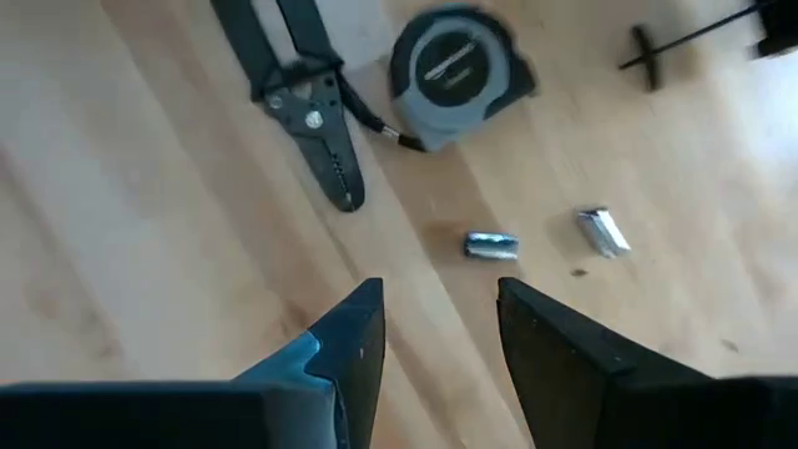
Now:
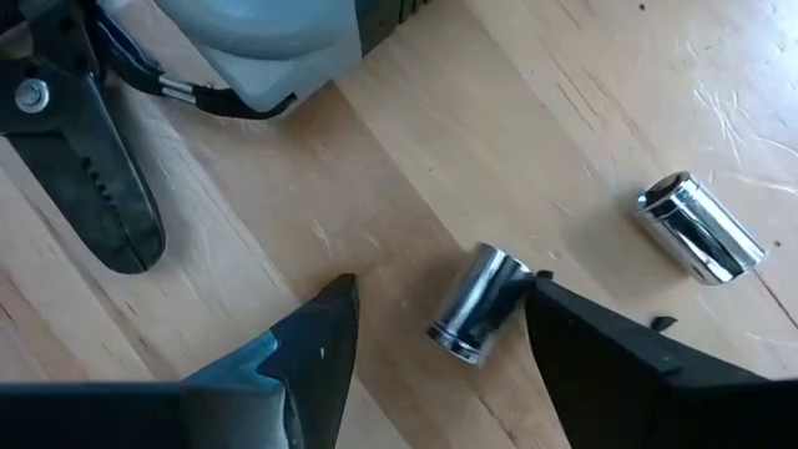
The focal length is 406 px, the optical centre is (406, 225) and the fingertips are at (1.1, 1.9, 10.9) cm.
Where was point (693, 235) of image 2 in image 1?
[601, 234]
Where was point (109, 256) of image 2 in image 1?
[336, 201]
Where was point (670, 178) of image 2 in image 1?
[596, 208]
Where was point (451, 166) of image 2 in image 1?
[502, 187]
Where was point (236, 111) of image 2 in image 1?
[412, 146]
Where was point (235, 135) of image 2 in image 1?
[401, 154]
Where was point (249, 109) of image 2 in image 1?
[423, 149]
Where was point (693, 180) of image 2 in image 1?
[606, 211]
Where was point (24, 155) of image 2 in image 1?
[300, 145]
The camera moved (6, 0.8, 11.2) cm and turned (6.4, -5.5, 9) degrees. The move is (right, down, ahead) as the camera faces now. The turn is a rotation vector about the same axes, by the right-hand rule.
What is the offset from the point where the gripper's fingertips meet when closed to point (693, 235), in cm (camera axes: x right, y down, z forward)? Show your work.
Match in image 1: (601, 234)
Lens distortion: small
With the camera's turn undone = (601, 234) rotated by (-6.4, 5.5, -9) degrees = (655, 245)
Disparity in x = 655 − 693 = -38 px
Pixels from centre = 655 − 406 = 249 px
Depth = (focal length × move right − pixels from centre × move ahead) / disparity = (406 × 6 − 249 × 11.2) / (-38) = (2436 − 2788.8) / (-38) = -352.8 / (-38) = 9.3 cm
Right of the camera = (x − centre x) × depth / focal length = (693 − 406) × 9.3 / 406 = 6.6 cm
Down from the camera = (y − centre y) × depth / focal length = (235 − 225) × 9.3 / 406 = 0.2 cm
From the fingertips = (right, down, depth) − fingertips = (6.6, 0.2, 9.3) − (1.1, 1.9, 10.9) = (5.5, -1.7, -1.6) cm
Between the fingers? no
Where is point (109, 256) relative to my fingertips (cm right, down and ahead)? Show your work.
Match in image 1: (336, 201)
Lens distortion: small
With the camera's turn undone = (336, 201) rotated by (-6.4, 5.5, -9) degrees = (376, 254)
Disparity in x = 376 − 109 = 267 px
Pixels from centre = 376 − 406 = -30 px
Depth = (focal length × move right − pixels from centre × move ahead) / disparity = (406 × 6 − (-30) × 11.2) / 267 = (2436 − (-336)) / 267 = 2772 / 267 = 10.4 cm
Right of the camera = (x − centre x) × depth / focal length = (109 − 406) × 10.4 / 406 = -7.6 cm
Down from the camera = (y − centre y) × depth / focal length = (256 − 225) × 10.4 / 406 = 0.8 cm
From the fingertips = (right, down, depth) − fingertips = (-7.6, 0.8, 10.4) − (1.1, 1.9, 10.9) = (-8.7, -1.1, -0.5) cm
Between the fingers? no
